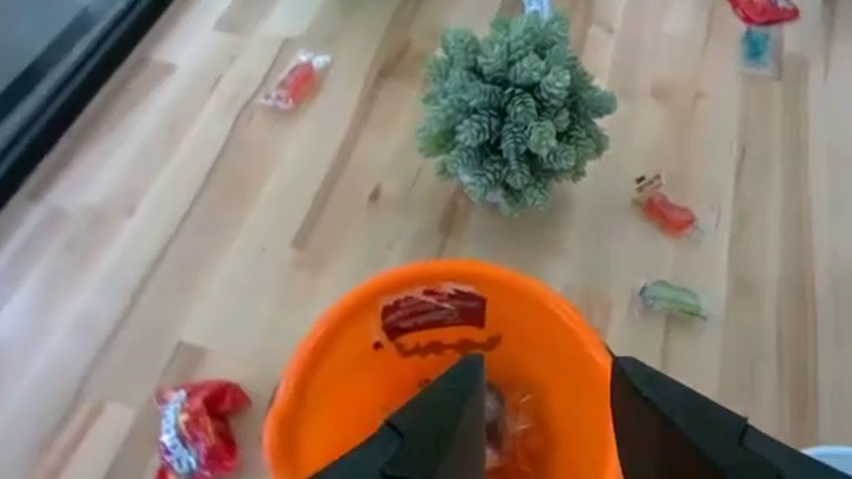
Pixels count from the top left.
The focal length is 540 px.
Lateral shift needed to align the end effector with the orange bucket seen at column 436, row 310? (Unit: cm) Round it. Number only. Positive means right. -5
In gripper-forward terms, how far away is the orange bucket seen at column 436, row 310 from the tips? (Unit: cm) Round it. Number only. 19
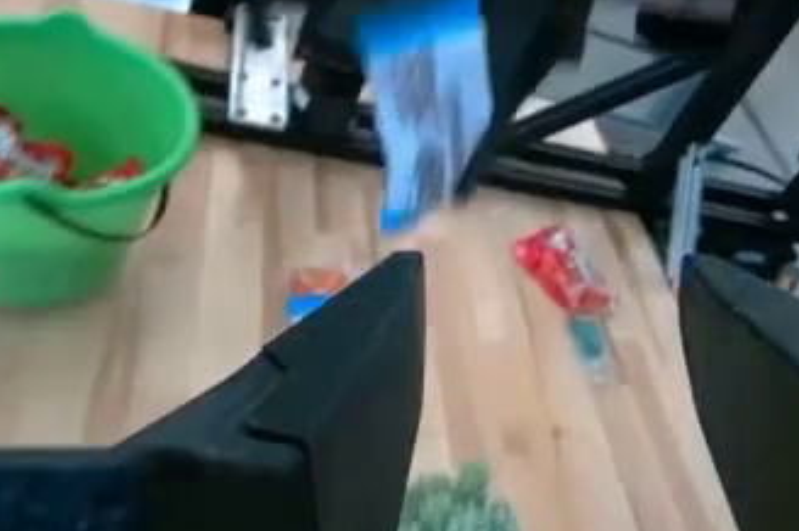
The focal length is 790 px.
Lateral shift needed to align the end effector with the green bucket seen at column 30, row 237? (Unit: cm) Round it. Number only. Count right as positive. -26
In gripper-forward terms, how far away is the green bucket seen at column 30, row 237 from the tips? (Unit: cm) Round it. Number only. 29
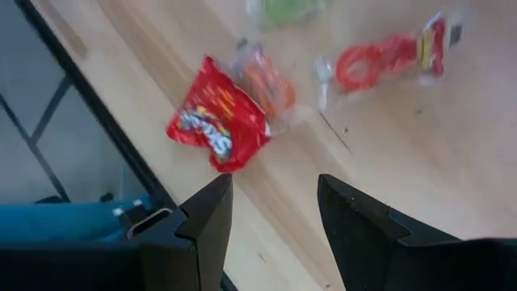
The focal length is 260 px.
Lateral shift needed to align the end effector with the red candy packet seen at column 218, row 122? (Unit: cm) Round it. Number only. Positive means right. -4
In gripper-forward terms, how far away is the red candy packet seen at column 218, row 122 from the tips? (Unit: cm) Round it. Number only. 8
